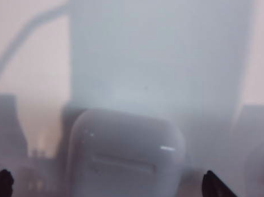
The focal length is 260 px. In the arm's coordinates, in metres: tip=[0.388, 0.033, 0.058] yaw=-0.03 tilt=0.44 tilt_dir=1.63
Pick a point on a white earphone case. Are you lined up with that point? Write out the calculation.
White earphone case: pixel (125, 172)
Where the gripper would land: (108, 180)
Error right in the picture ~ 0.007 m
Error up in the picture ~ 0.004 m
Picture right, in the arm's axes = (cos(yaw), sin(yaw)) = (cos(-0.03), sin(-0.03)) = (1.000, -0.030)
Picture up, in the arm's axes = (-sin(yaw), cos(yaw)) = (0.030, 1.000)
Move = error right * picture right + error up * picture up = 0.007 * (1.000, -0.030) + 0.004 * (0.030, 1.000) = (0.007, 0.004) m
New position = tip + move = (0.388, 0.033) + (0.007, 0.004) = (0.395, 0.037) m
Distance to move = sqrt(0.007**2 + 0.004**2) = 0.008 m
Lined up (within 0.02 m)? 0.008 < 0.02, so yes
